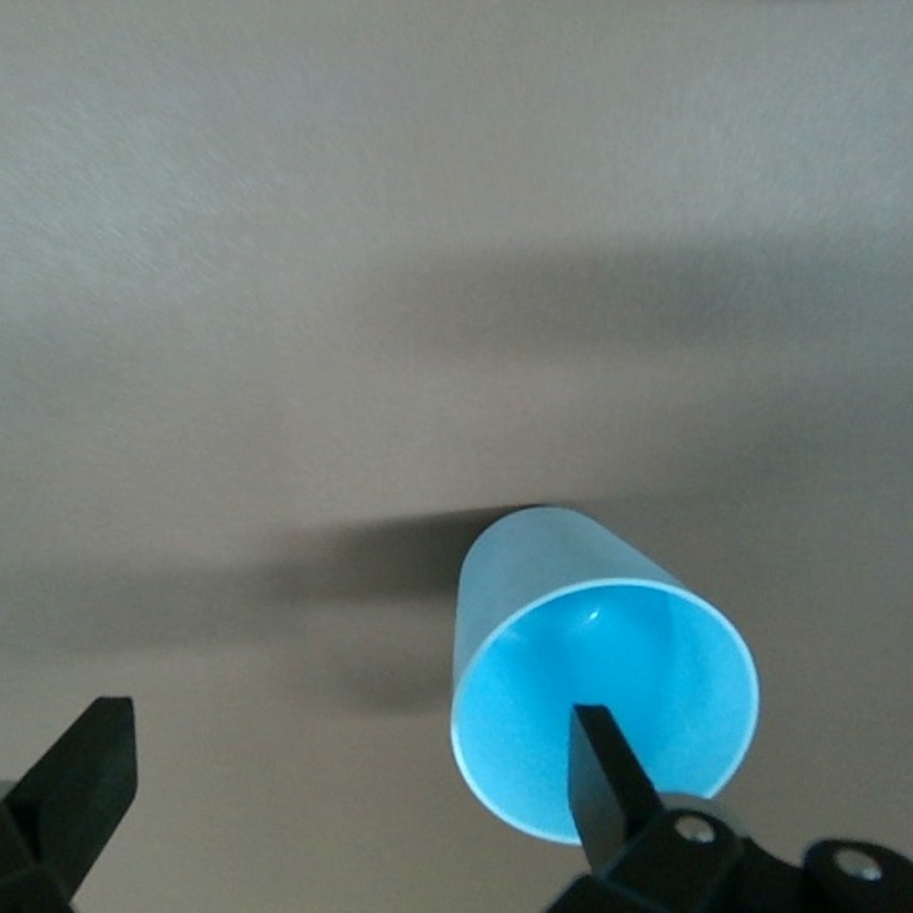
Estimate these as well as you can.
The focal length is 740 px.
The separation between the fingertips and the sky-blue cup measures 124 millimetres.
